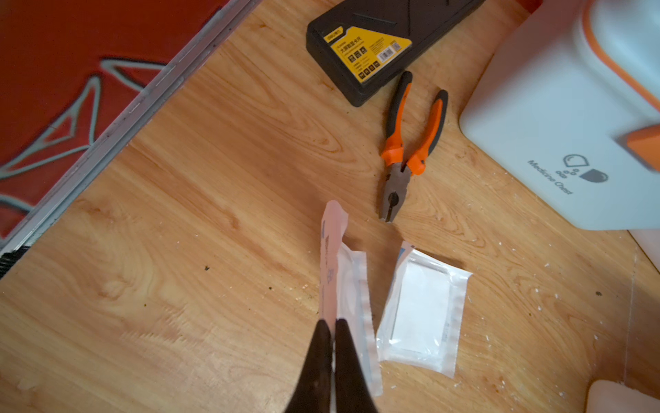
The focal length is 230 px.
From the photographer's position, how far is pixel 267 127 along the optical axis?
233mm

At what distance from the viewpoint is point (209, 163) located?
0.711ft

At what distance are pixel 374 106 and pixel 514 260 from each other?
0.226 meters

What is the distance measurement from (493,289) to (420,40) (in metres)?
0.266

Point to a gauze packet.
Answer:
(343, 272)

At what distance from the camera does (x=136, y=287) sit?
19.0 centimetres

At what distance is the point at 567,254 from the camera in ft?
0.900

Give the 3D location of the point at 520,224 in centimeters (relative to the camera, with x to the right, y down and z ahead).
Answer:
(21.8, 2.7, 26.9)

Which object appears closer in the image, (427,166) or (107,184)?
(107,184)

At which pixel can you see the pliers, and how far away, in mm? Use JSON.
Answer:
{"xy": [399, 171], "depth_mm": 232}

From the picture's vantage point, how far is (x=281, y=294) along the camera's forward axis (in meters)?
0.208

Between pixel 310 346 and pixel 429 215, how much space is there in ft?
0.673

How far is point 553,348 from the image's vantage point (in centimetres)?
25.0

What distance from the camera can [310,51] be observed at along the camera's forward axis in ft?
0.817

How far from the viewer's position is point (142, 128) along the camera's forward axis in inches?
8.37

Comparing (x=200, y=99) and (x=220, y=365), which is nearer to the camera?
(x=220, y=365)

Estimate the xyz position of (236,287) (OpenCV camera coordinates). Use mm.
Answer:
(-85, 72, 203)

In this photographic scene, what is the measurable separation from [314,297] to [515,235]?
23.7cm
